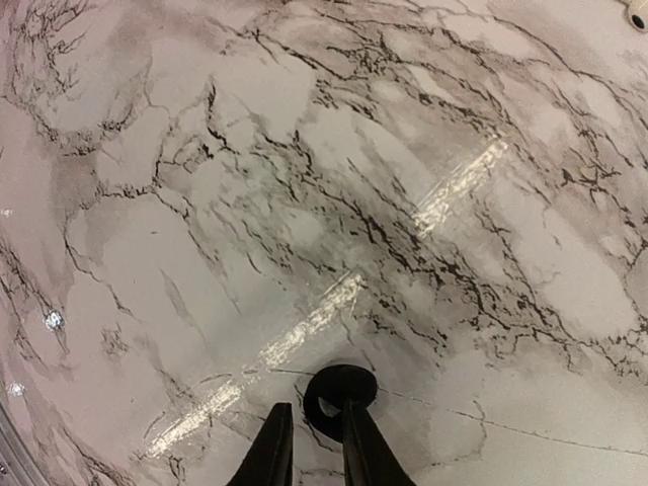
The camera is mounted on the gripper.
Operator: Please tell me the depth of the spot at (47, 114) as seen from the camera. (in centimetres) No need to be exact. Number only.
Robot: 14
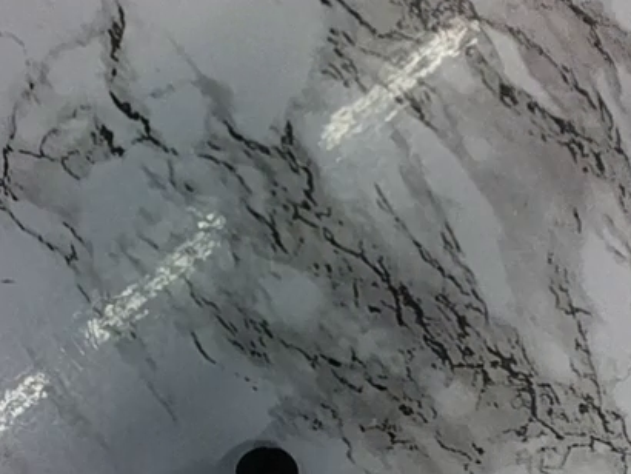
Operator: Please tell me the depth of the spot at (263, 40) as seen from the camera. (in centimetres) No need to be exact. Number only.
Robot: 9
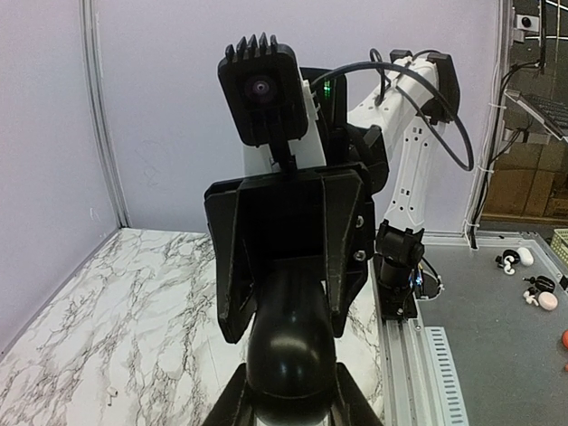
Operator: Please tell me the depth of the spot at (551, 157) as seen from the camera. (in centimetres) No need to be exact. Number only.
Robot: 198
